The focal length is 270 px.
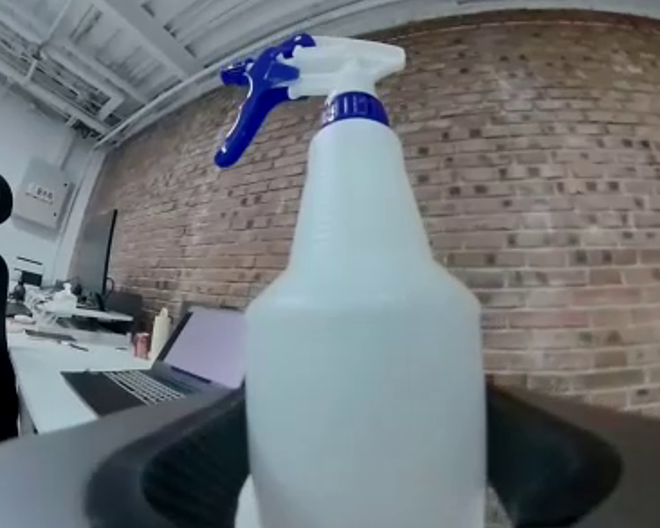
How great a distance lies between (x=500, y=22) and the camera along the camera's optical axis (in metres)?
0.87

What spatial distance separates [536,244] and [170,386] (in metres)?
1.04

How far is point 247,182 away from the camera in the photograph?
1.21m

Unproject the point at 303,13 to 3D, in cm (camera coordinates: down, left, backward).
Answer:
(-161.3, 20.6, -137.8)

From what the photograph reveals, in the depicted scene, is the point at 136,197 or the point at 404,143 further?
the point at 136,197

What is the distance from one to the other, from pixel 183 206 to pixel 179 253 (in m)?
0.28

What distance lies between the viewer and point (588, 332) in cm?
53.9

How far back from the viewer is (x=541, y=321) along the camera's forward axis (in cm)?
60.5

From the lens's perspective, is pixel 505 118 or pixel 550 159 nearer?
pixel 550 159

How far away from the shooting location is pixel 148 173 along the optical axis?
5.657ft

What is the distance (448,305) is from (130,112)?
3.21 meters

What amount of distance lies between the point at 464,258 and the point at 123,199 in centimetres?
231.3

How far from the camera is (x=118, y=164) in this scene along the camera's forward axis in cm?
211.1

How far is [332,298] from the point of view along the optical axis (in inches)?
2.42

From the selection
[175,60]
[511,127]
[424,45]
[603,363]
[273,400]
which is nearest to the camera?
[273,400]

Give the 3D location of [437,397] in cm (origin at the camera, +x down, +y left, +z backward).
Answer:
(3.0, -2.3, -5.5)

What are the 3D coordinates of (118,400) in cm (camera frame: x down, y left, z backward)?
(26.9, 42.1, -44.0)

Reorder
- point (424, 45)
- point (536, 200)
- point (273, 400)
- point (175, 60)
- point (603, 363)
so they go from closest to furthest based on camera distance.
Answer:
1. point (273, 400)
2. point (603, 363)
3. point (536, 200)
4. point (424, 45)
5. point (175, 60)

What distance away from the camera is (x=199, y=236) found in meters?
1.26

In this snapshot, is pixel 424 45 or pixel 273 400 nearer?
pixel 273 400

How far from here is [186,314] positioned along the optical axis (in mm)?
801

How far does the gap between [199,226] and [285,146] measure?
57.1 centimetres

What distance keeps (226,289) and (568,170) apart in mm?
1325
